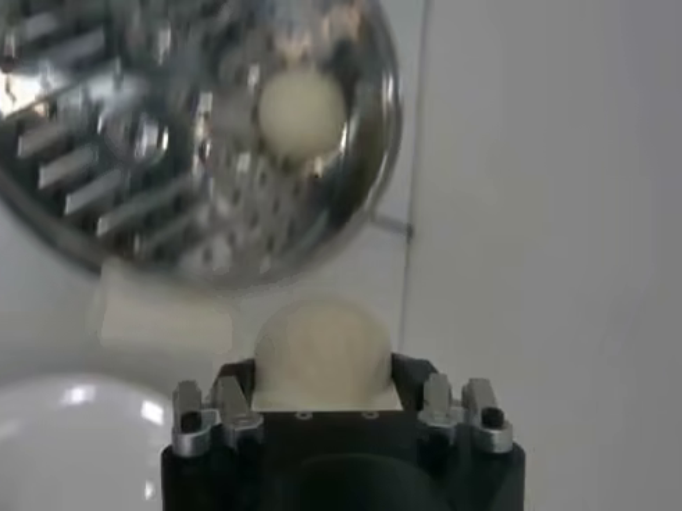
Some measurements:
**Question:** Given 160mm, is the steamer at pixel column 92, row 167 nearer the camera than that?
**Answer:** no

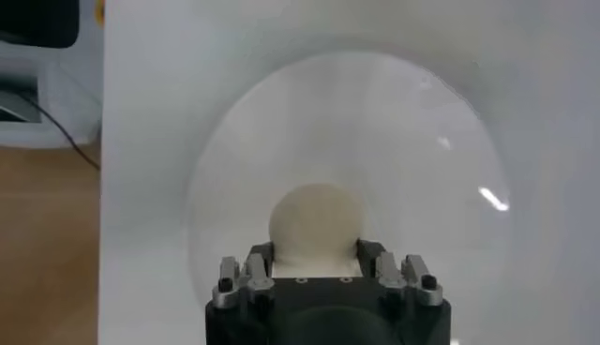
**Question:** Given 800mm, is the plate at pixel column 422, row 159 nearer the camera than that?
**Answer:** yes

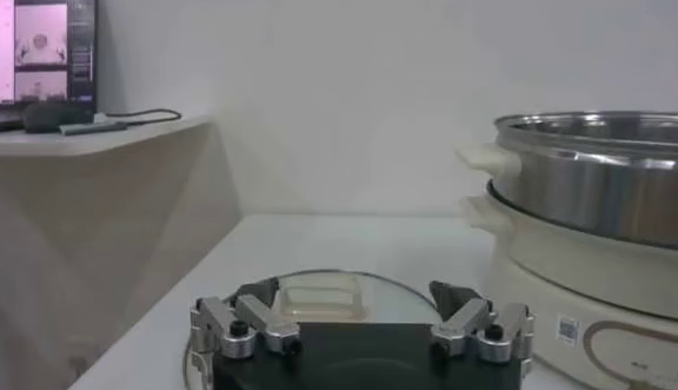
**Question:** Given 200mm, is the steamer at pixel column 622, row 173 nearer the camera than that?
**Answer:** no

